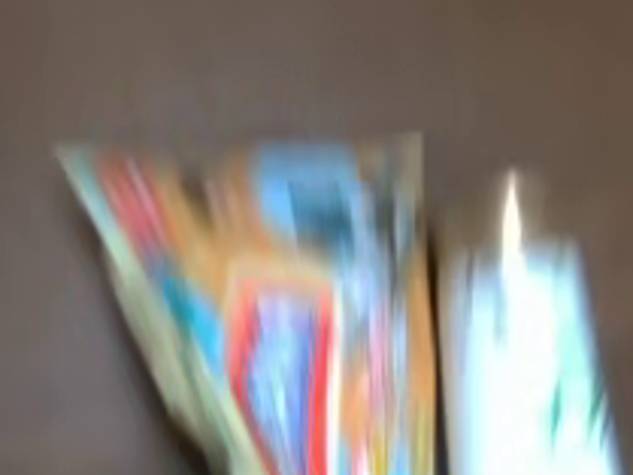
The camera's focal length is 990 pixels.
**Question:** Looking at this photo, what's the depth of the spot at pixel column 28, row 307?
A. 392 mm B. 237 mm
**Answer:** A

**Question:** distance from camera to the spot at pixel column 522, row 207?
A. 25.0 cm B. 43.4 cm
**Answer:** B

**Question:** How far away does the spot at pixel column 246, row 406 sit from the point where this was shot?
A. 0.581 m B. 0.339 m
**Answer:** B

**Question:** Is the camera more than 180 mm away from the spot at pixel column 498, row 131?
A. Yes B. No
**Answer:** A

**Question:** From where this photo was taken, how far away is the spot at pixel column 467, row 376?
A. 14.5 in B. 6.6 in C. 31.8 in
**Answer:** A

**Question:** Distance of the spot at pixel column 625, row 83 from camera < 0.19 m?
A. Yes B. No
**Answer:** B

